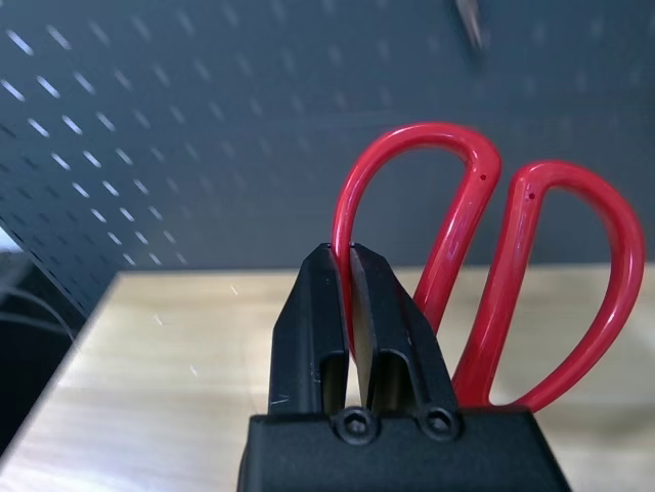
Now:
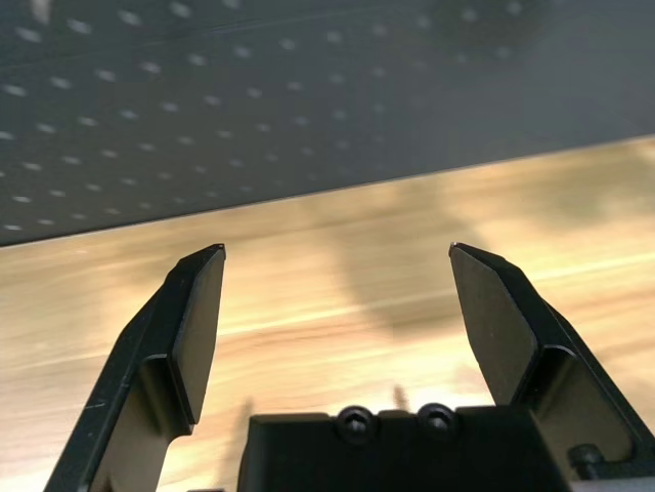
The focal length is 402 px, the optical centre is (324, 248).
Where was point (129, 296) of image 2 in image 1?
hidden
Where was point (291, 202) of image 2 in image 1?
hidden
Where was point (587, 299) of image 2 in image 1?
out of view
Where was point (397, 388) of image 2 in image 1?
out of view
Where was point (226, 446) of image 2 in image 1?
out of view
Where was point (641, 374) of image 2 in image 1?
out of view
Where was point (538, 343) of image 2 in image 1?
on the gripper
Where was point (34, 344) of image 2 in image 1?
[197, 377]
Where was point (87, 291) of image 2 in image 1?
[247, 337]
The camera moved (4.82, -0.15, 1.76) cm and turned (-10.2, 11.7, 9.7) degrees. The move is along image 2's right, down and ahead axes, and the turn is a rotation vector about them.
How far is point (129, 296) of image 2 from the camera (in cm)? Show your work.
In image 1: hidden, so can't triangulate
Depth by eye ≈ 24.9 cm
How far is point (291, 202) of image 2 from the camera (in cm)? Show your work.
In image 1: hidden, so can't triangulate
Depth by eye ≈ 27.2 cm
